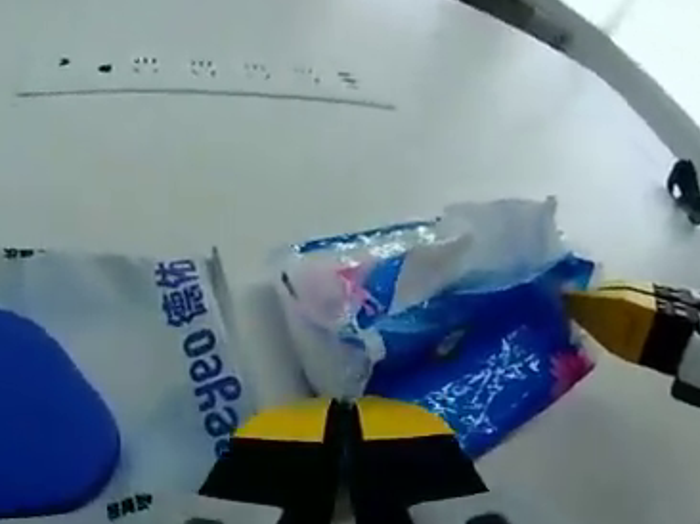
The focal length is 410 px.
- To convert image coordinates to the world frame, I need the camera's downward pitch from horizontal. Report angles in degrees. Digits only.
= 47
